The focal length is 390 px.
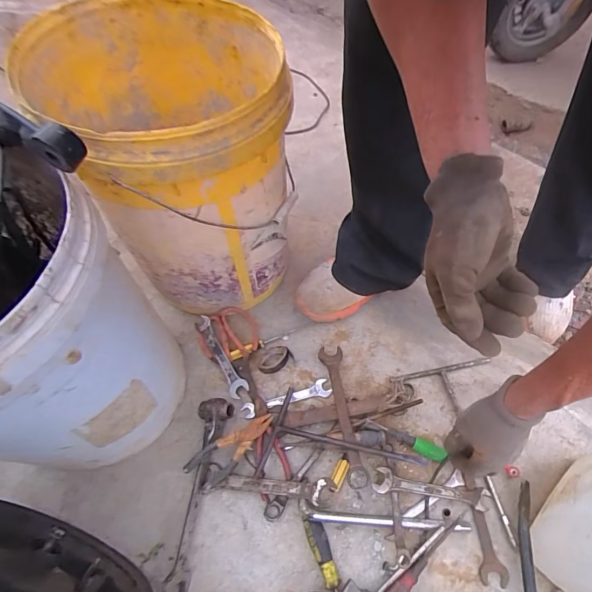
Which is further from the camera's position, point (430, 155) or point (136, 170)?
point (136, 170)

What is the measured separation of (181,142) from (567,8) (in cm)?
131.5

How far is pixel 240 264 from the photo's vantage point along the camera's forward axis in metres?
0.656

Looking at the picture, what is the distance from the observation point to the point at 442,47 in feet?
1.035

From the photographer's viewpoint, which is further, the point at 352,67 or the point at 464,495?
the point at 464,495

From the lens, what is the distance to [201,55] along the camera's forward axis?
67.0 cm

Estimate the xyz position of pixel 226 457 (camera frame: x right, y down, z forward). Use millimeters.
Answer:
(-105, 261, 619)

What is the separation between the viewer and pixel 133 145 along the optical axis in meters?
0.456

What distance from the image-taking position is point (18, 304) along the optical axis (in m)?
0.346

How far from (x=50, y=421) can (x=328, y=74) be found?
1.184 m

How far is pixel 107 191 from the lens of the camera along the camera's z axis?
52.8 centimetres

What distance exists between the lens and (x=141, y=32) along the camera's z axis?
2.095 feet

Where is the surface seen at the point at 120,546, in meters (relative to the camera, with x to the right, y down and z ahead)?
(-0.245, 0.362, 0.558)

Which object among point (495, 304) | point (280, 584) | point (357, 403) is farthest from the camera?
point (357, 403)

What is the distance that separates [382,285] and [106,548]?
588 mm

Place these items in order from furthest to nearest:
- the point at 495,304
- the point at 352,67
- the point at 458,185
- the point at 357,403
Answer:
the point at 357,403 → the point at 352,67 → the point at 495,304 → the point at 458,185

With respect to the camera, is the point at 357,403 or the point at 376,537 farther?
the point at 357,403

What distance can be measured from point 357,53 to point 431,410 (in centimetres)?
50.1

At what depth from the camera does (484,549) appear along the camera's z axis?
0.493 metres

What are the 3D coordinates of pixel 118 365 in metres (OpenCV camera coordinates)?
(-0.202, 0.087, 0.491)

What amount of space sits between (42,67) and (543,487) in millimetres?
893

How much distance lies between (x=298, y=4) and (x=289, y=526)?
175.0 cm

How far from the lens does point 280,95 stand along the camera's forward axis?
1.693 feet
